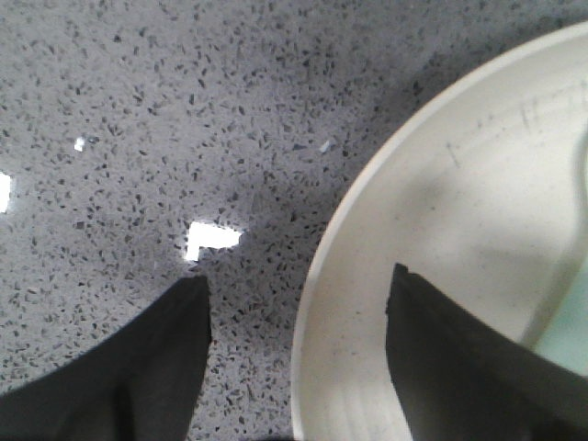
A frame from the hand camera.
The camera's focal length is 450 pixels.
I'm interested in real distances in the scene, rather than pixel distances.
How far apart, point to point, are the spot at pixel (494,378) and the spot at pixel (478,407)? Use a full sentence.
The spot at pixel (494,378) and the spot at pixel (478,407) sit about 0.008 m from each other.
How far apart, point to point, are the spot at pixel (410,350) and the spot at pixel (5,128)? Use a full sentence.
The spot at pixel (410,350) and the spot at pixel (5,128) sit about 0.152 m from each other.
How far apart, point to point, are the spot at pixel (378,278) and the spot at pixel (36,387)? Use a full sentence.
The spot at pixel (378,278) and the spot at pixel (36,387) sit about 0.105 m from each other.
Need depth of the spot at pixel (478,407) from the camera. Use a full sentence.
Seen from the camera, the spot at pixel (478,407) lies at a depth of 0.074 m.
